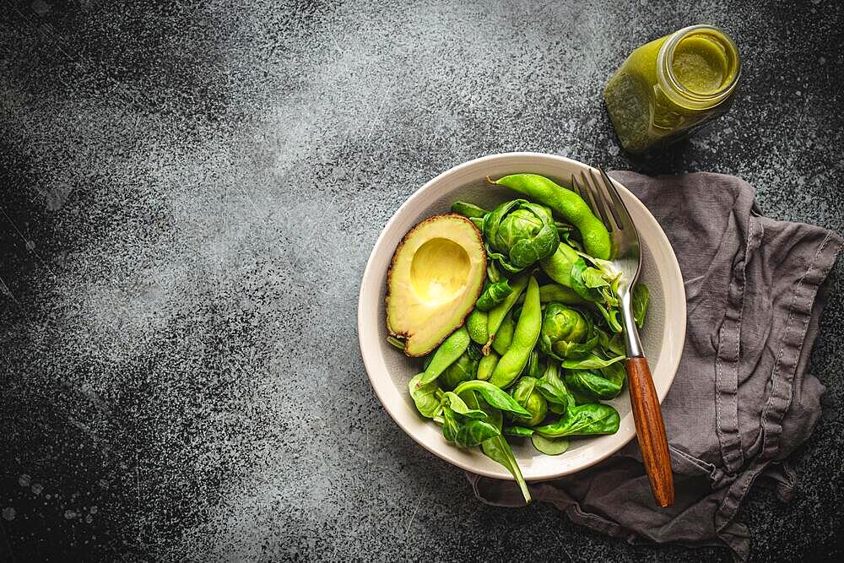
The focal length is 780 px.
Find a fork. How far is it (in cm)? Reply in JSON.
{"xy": [635, 353], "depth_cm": 45.2}
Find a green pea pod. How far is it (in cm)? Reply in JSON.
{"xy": [563, 208], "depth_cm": 47.3}
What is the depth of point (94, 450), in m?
0.537
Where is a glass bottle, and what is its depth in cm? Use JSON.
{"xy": [673, 86], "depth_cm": 44.7}
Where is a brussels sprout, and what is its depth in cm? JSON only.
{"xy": [520, 234], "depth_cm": 45.1}
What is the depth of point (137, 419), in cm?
53.4
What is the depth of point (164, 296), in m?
0.536
